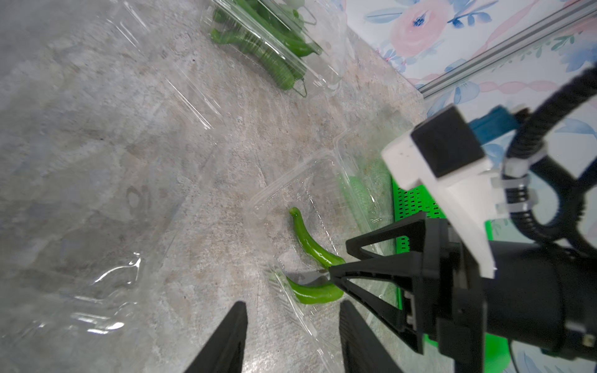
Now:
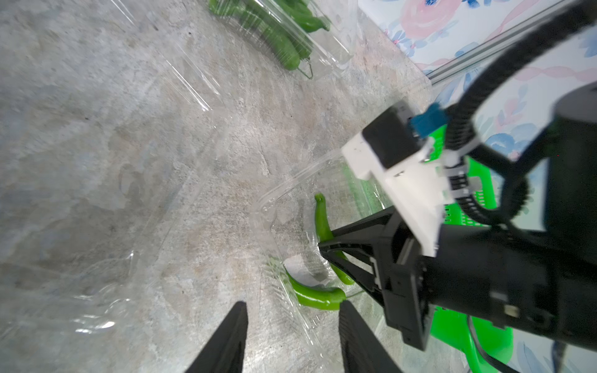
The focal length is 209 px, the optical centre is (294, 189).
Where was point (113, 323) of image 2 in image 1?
[122, 324]
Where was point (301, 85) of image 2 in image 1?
[296, 102]
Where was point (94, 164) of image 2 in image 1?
[107, 179]
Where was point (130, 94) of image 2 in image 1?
[140, 116]
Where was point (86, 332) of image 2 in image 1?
[97, 332]
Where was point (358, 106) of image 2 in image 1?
[351, 121]
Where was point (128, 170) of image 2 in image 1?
[137, 184]
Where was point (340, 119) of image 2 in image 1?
[333, 133]
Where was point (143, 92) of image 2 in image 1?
[152, 114]
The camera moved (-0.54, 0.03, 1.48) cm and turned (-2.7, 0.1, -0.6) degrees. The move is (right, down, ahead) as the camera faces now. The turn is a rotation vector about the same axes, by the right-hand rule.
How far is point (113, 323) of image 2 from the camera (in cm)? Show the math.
Same point in image 1: (122, 324)
Lens distortion: small, but non-square pixels can throw off triangulation
Depth ≈ 13.1 cm
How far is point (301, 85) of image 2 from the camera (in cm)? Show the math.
Same point in image 1: (296, 102)
Lens distortion: small
With the camera's turn undone = (296, 102) rotated by (2.7, -0.1, 0.6) degrees = (297, 90)
Disparity in y = 90 − 85 = 5 px, too small to triangulate
Depth ≈ 27.2 cm
